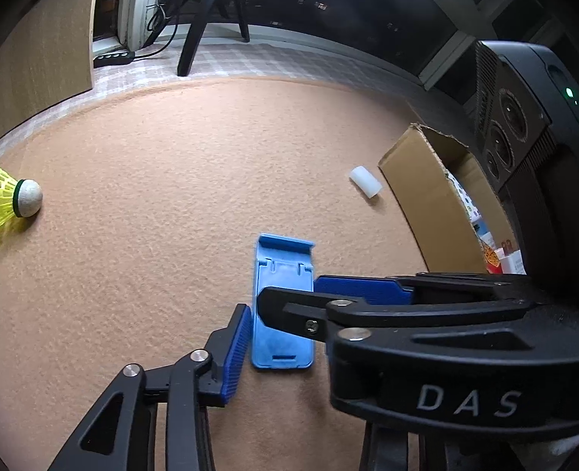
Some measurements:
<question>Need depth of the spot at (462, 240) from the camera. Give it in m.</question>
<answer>0.152 m.</answer>
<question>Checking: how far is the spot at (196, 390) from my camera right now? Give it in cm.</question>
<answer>5.7 cm.</answer>
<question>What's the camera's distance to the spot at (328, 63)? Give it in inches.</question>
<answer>14.0 in.</answer>
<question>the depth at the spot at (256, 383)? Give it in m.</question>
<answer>0.108 m.</answer>
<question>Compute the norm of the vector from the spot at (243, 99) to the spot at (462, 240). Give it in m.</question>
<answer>0.239 m.</answer>
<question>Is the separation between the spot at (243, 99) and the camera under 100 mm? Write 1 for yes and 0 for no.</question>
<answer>0</answer>
